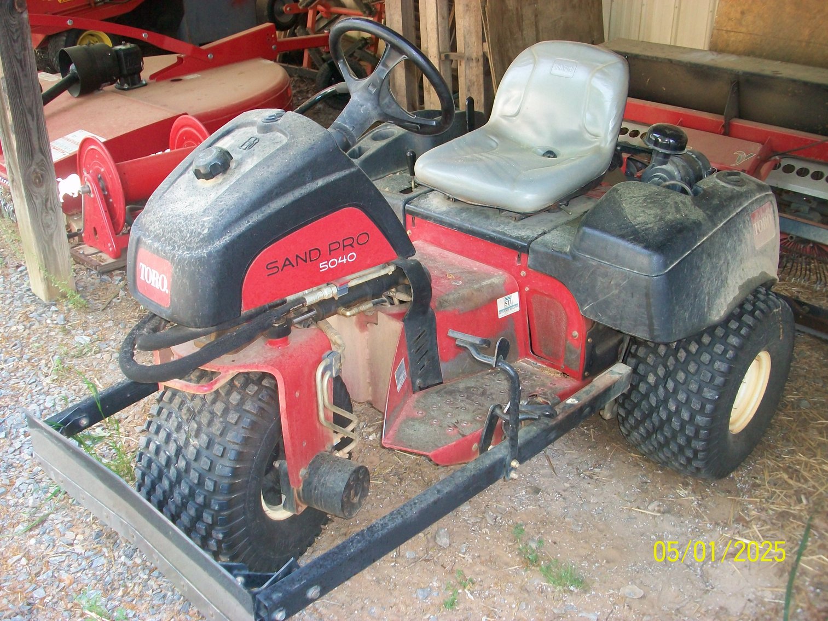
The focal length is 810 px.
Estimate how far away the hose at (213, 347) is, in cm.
165.6
